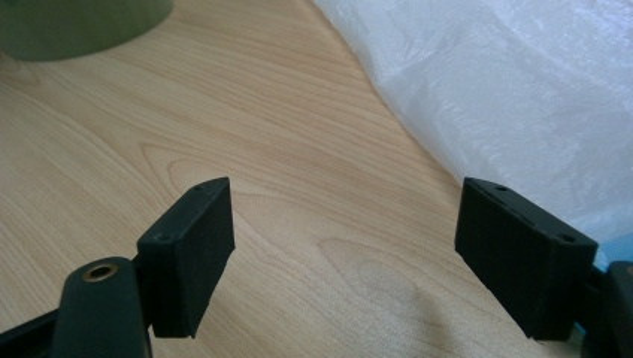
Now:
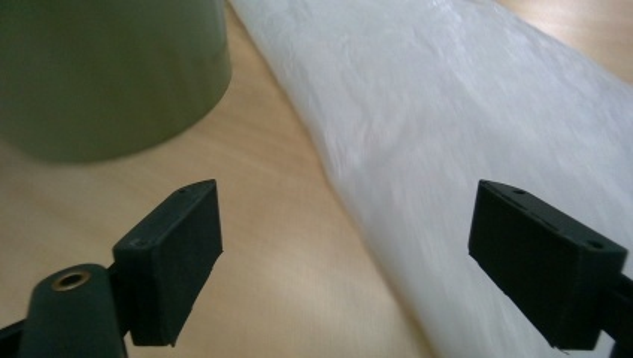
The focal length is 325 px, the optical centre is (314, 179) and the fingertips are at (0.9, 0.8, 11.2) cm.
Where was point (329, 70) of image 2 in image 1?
[376, 10]
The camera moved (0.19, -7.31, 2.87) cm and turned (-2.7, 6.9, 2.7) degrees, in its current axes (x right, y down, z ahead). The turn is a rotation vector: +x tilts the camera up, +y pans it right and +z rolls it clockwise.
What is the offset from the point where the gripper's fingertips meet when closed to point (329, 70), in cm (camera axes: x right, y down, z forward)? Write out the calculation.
Same point in image 1: (376, 10)
Lens distortion: small
Without the rotation = (376, 10) rotated by (2.7, -6.9, -2.7) degrees = (329, -9)
Shift in y = -9 - 70 = -79 px
Pixels from centre = -9 - 179 = -188 px
Depth = (focal length * move down - pixels from centre * move ahead) / shift = (325 * (-7.31) - (-188) * 2.87) / (-79) = (-2375.75 - (-539.56)) / (-79) = -1836.19 / (-79) = 23.2 cm
Right of the camera = (x - centre x) * depth / focal length = (329 - 314) * 23.2 / 325 = 1.1 cm
Down from the camera = (y - centre y) * depth / focal length = (70 - 179) * 23.2 / 325 = -7.8 cm
Offset = (right, down, depth) - fingertips = (1.1, -7.8, 23.2) - (0.9, 0.8, 11.2) = (0.2, -8.6, 12.0) cm
If I closed now, would that point be between the fingertips? no
